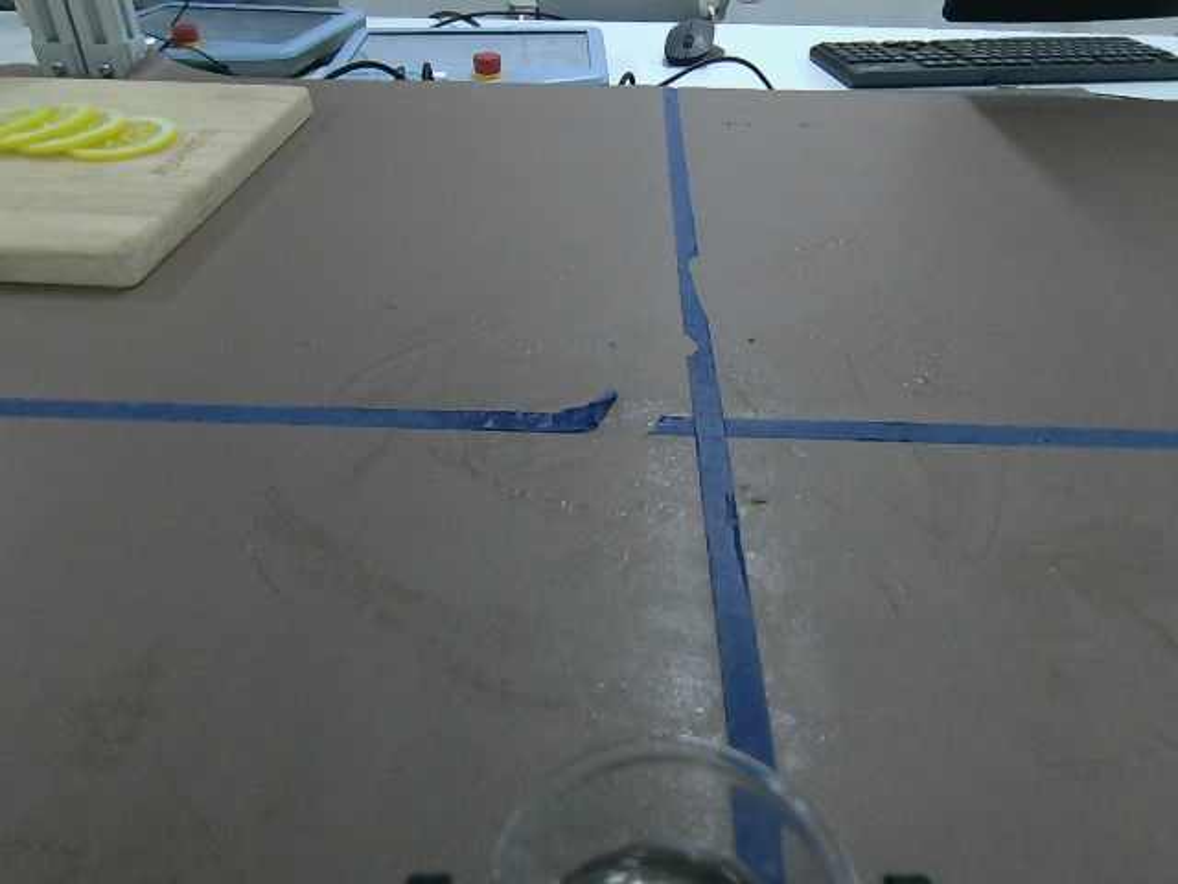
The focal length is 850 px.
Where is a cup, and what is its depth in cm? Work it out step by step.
Pixel: (676, 809)
Edge pixels: (514, 810), (814, 810)
Size in the image = 814 - 514 = 300 px
Physical size ≈ 6.5 cm
Distance = focal length × physical size / size in the image = 850 × 6.5 / 300 = 18.4 cm
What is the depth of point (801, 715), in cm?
20.4
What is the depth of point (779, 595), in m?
0.233
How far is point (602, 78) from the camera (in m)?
0.877
